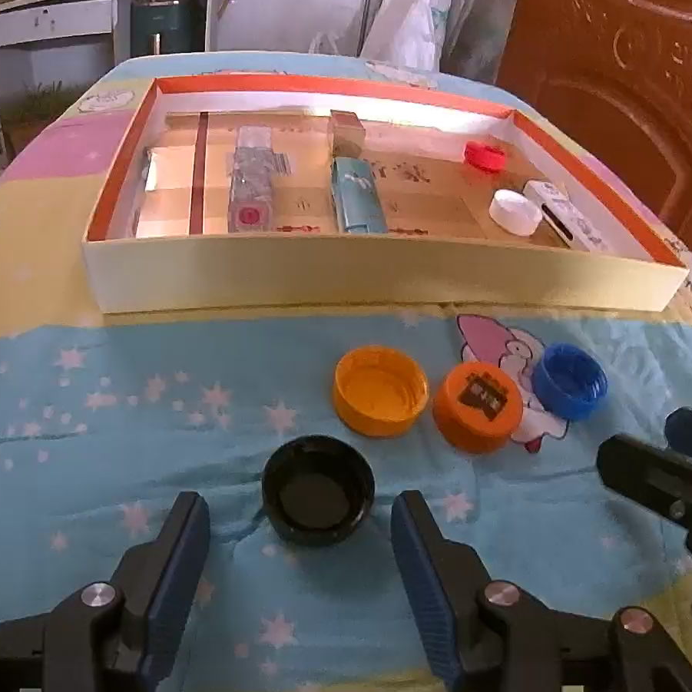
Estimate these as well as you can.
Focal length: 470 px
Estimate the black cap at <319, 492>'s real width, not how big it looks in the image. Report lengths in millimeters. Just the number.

30

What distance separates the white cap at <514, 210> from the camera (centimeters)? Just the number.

23.2

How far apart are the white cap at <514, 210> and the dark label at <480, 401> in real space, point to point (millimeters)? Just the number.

146

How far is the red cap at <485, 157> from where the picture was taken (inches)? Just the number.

10.8

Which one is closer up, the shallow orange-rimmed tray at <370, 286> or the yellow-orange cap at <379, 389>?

yellow-orange cap

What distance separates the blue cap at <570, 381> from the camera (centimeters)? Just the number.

16.4

